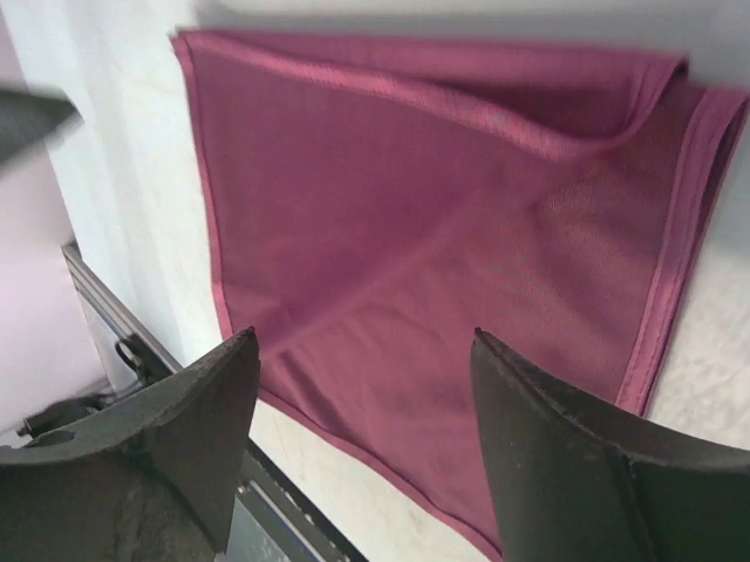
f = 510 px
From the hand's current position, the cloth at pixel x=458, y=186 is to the right.
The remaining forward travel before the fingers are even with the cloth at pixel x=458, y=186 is 0.057 m.
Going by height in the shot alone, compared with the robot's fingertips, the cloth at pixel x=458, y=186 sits higher.
